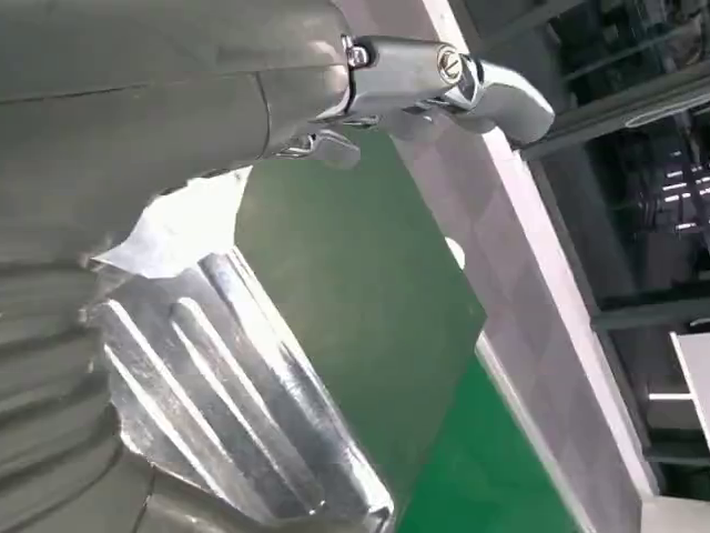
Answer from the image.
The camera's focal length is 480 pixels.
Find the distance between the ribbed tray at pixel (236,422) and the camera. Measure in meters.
The camera sees the ribbed tray at pixel (236,422) at a depth of 0.324 m.
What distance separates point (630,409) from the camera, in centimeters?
The camera sees point (630,409) at a depth of 245.4 cm.
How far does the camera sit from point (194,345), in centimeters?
Point (194,345) appears at a camera distance of 31.4 cm.
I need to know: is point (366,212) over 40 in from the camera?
no
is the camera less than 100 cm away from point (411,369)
yes
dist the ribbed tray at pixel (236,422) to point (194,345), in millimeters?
The segment joining the ribbed tray at pixel (236,422) and point (194,345) has a length of 60 mm.
